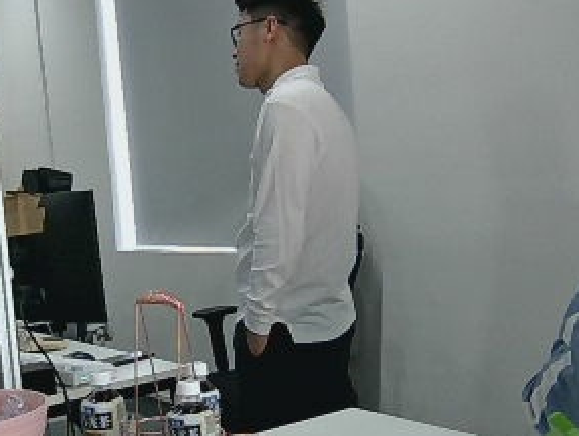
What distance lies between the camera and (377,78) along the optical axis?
3.44 m

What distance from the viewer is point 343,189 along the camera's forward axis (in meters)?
2.34

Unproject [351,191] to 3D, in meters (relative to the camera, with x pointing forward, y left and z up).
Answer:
(2.372, -0.150, 0.064)

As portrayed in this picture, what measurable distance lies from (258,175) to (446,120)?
1.16 metres

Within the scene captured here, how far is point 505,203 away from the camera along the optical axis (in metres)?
3.09

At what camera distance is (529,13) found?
2.97 m

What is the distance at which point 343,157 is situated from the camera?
2336 millimetres

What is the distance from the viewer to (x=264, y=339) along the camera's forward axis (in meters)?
2.29

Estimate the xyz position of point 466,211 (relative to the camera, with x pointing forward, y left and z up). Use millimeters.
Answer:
(3195, -576, 16)

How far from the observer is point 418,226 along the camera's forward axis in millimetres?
3349

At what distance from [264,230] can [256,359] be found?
339 millimetres

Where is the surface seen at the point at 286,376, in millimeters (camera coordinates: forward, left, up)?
(2354, 7, -398)

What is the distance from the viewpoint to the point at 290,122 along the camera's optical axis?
2.21 metres

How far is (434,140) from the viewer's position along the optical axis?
3269 mm
